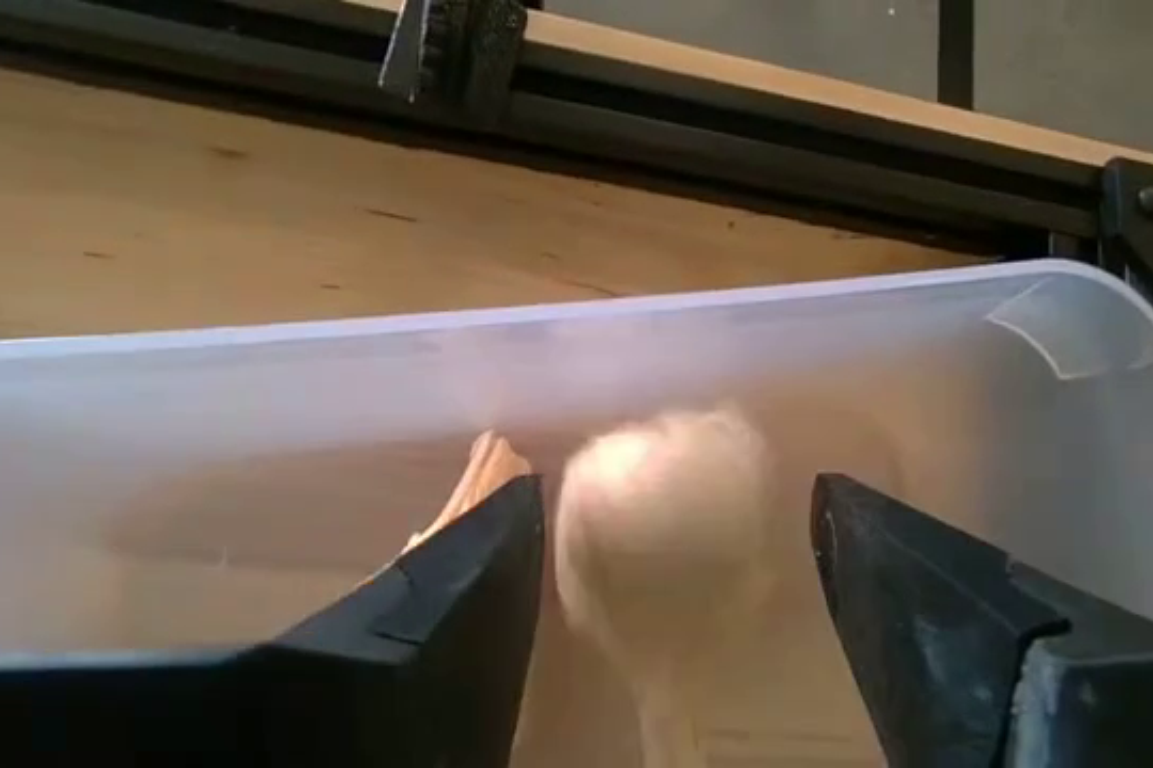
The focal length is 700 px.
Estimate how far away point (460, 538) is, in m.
0.08
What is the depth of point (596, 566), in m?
0.14
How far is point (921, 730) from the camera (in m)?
0.08
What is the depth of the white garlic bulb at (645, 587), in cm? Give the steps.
Actual size ≈ 4.5 cm
Edges: (558, 587), (771, 587)
Size in pixels = 771 - 558 = 213 px
Depth = focal length · actual size / size in pixels = 700 · 4.5 / 213 = 14.8 cm
